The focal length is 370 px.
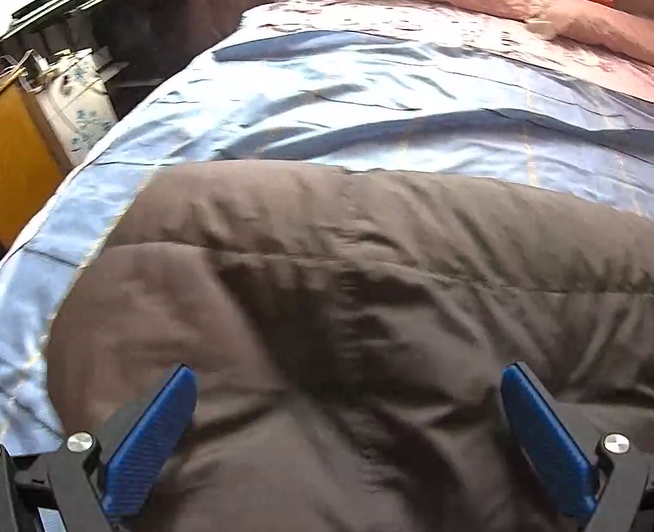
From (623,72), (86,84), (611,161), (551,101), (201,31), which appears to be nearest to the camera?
(611,161)

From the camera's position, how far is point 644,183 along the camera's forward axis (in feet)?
1.209

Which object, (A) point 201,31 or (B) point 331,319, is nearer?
(B) point 331,319

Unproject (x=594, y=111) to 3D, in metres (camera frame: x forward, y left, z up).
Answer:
(0.467, -0.453, 0.263)

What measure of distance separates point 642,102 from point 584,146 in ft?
1.142

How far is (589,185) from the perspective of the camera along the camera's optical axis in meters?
0.365

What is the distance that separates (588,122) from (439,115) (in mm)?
275

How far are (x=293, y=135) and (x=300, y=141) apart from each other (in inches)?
0.86

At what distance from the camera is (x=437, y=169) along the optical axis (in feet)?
1.244

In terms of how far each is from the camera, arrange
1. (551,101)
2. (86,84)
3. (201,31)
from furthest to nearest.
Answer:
(201,31) → (86,84) → (551,101)

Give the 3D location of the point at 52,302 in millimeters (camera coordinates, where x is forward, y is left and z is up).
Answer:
(316, 297, -40)

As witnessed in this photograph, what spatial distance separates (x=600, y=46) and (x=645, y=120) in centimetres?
44.7

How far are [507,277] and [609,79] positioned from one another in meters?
0.791

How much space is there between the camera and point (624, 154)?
40.6cm

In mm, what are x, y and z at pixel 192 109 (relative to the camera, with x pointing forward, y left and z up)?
(507, 209, 239)

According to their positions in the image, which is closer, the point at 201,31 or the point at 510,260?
the point at 510,260

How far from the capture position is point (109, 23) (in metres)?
1.246

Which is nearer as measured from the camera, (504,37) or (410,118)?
(410,118)

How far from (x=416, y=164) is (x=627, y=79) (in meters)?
0.722

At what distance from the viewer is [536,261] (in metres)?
0.155

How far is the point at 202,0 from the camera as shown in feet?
4.060

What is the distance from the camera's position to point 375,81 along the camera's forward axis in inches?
19.80

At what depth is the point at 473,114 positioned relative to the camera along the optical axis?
430mm
